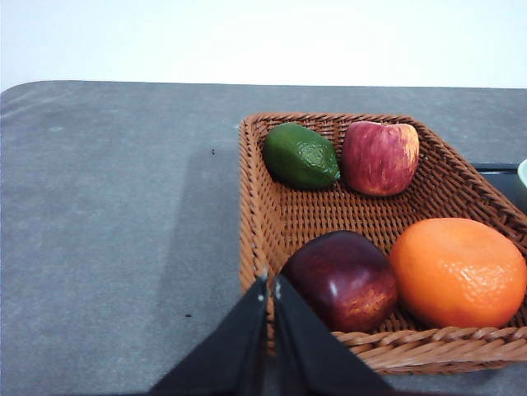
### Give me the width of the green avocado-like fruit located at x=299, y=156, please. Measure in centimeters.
5.7 centimeters

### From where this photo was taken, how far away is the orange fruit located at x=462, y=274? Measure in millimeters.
206 millimeters

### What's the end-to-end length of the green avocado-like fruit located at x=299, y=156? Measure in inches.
3.2 inches

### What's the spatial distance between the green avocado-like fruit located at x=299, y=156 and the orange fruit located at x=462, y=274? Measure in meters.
0.182 meters

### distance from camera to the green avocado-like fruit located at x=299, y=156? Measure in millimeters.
348 millimeters

